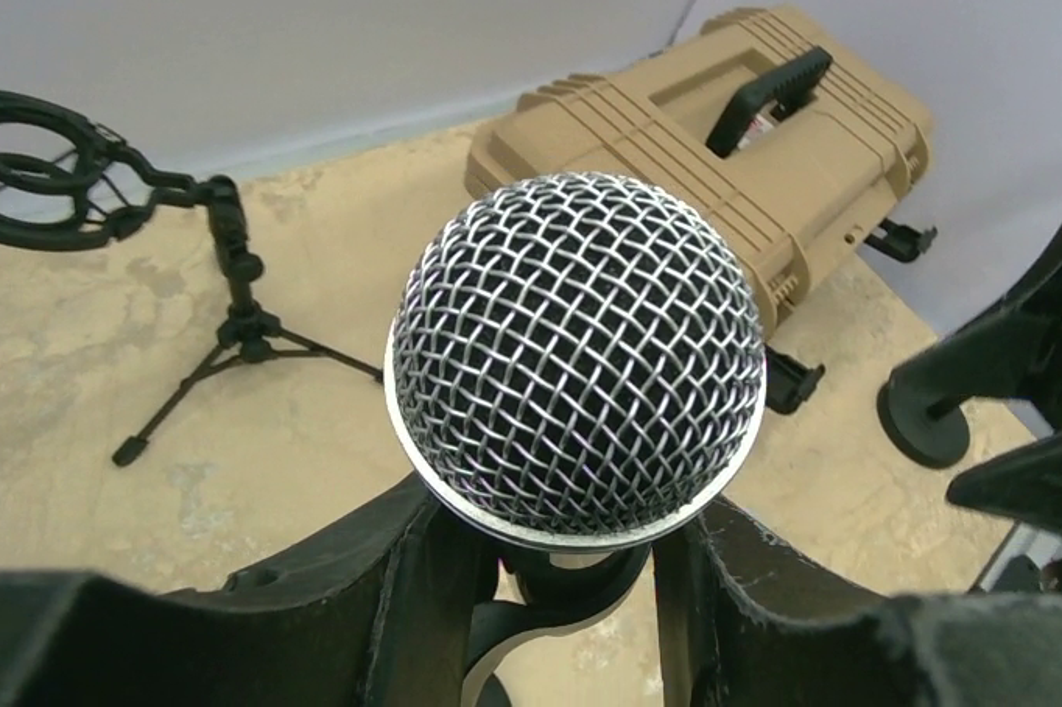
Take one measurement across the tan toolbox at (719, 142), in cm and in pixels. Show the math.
Physical span: about 29.1 cm
Endpoints: (576, 74), (880, 220)
Span in the image = sqrt((880 - 576)^2 + (220 - 74)^2) = 337 px
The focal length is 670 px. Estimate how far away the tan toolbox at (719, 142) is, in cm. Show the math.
Distance = focal length * physical span / span in the image = 670 * 29.1 / 337 = 57.9 cm
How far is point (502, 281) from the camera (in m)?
0.086
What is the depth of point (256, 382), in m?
0.520
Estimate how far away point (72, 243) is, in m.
0.308
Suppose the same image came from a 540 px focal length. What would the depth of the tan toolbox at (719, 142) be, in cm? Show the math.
Distance = focal length * physical span / span in the image = 540 * 29.1 / 337 = 46.6 cm
